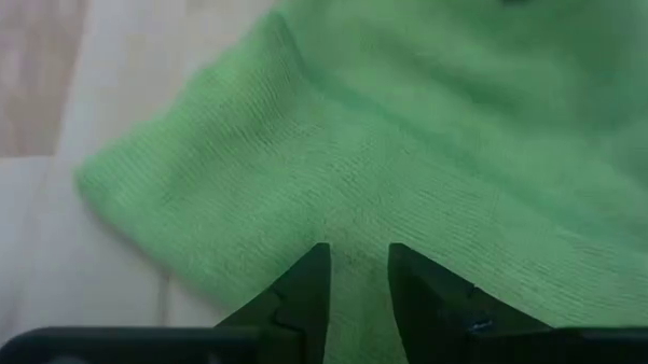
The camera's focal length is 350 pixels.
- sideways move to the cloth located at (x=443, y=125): 3.4 cm to the right
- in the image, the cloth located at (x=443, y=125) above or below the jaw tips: above
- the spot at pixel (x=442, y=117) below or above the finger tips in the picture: above
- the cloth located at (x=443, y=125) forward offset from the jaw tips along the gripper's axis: 3.7 cm
